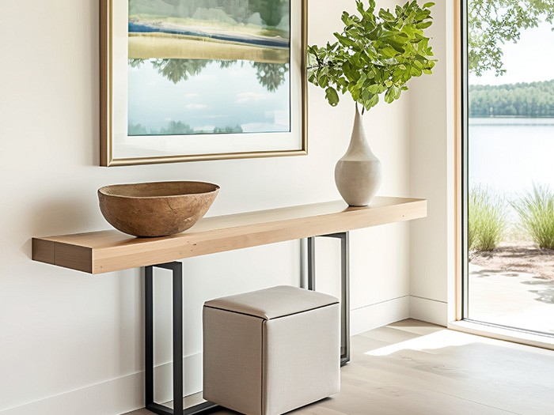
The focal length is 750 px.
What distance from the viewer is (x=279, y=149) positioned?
12.0 ft

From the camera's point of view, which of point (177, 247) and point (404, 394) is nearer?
point (177, 247)

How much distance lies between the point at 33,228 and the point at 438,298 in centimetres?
257

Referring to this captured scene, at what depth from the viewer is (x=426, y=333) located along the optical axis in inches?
169

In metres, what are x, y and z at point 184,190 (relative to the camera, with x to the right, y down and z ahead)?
(-0.38, -0.07, 3.08)

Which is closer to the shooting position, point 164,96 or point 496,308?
point 164,96

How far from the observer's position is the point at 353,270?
4246mm

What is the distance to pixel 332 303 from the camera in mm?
3244

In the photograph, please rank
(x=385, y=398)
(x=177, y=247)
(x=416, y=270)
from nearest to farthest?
(x=177, y=247) → (x=385, y=398) → (x=416, y=270)

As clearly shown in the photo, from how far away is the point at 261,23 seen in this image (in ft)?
11.5

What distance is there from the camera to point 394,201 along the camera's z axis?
152 inches

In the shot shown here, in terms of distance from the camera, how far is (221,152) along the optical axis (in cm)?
337

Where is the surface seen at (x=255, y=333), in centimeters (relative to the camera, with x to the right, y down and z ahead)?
(-9, 50, 298)

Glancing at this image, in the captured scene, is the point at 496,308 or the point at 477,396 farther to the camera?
the point at 496,308

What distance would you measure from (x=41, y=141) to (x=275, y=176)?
125 centimetres

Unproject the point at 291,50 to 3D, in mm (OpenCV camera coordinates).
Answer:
(72, -769, 3674)

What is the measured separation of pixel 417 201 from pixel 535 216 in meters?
0.73

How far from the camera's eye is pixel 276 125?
3.64 m

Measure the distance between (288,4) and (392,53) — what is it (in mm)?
576

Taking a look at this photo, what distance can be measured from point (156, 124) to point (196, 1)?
0.57 m

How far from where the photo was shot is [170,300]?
3271mm

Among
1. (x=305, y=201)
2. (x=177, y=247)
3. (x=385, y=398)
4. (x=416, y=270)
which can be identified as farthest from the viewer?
(x=416, y=270)

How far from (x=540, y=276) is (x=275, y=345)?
1.85 metres
